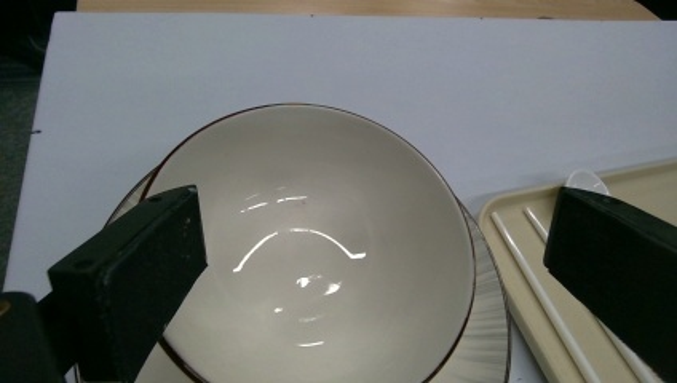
Operator: Depth check: is the spot at (613, 96) in front of the bowl seen at (320, 246) from the camera's point of view? (yes/no)
Robot: no
Operator: What's the distance from my viewpoint to the spot at (286, 61) in metres? Use a full sentence.
Robot: The spot at (286, 61) appears at a camera distance of 0.274m.
Operator: Compute the norm of the vector from the spot at (286, 61) to the bowl seen at (320, 246). Report lengths in metres. Use a full sentence.
Robot: The segment joining the spot at (286, 61) and the bowl seen at (320, 246) has a length of 0.162m.
Operator: Compare the depth of the spot at (144, 276) and the spot at (318, 334). Which is farther? Use a full sentence.
Robot: Out of the spot at (144, 276) and the spot at (318, 334), the one further from the camera is the spot at (318, 334).
Operator: how far away is the spot at (599, 340) from the camera in this shot
Report lengths in metres. Use a full sentence.
Robot: The spot at (599, 340) has a depth from the camera of 0.192m.
